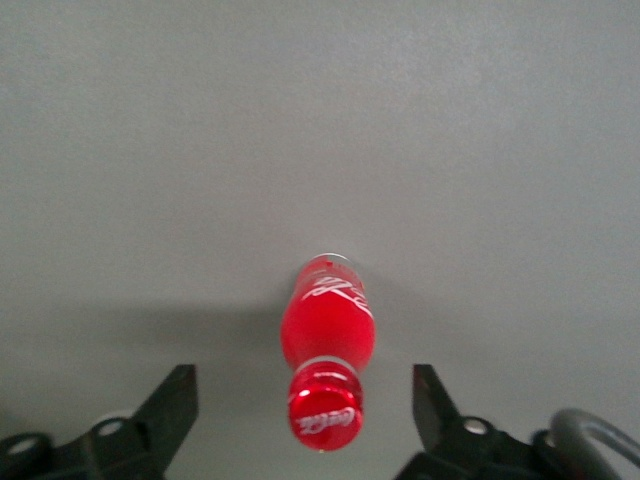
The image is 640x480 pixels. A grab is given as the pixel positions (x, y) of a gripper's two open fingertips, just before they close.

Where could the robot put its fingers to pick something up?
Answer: [[262, 372], [385, 369]]

